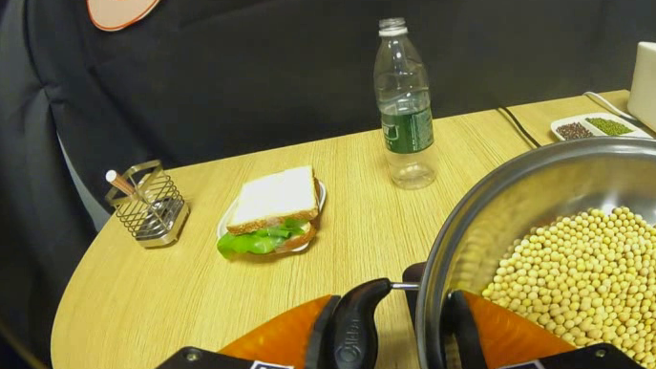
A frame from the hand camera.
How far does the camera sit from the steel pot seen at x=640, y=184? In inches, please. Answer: Somewhere near 5.3 in.
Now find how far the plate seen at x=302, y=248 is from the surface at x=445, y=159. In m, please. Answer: approx 0.189 m
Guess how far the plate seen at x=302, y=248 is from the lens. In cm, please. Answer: Somewhere near 25.3 cm.
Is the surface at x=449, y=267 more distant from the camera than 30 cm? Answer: no
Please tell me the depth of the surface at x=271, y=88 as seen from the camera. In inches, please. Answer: Maybe 19.8 in.
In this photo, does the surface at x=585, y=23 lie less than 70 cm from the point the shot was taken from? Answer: yes
